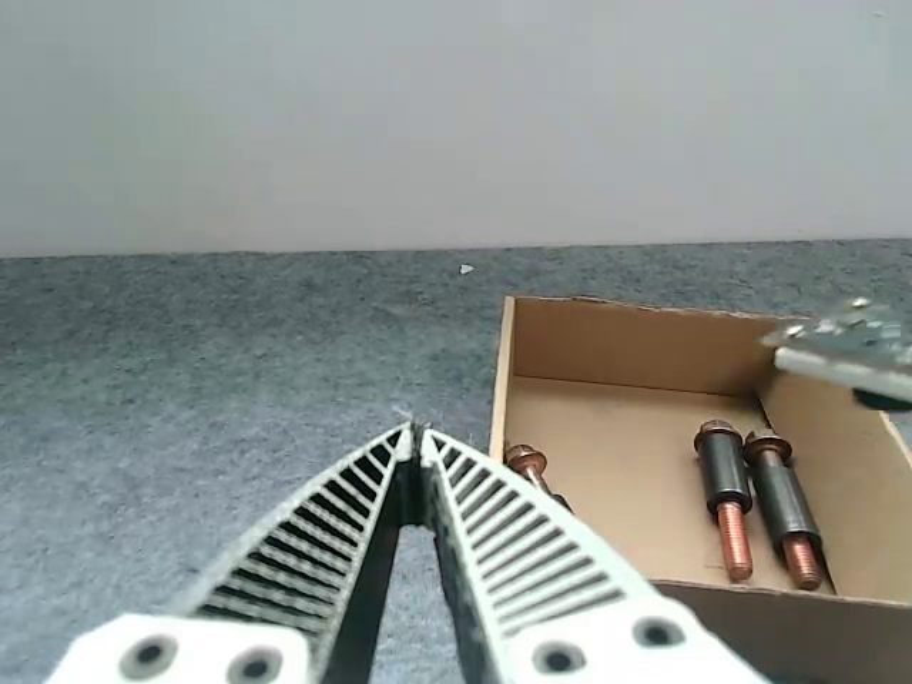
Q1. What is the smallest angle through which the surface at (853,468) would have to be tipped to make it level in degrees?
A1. 70°

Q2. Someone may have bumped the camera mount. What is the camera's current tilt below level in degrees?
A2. 36°

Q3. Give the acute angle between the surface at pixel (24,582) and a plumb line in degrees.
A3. 90°

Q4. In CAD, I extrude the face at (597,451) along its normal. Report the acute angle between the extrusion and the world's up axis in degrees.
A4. 1°

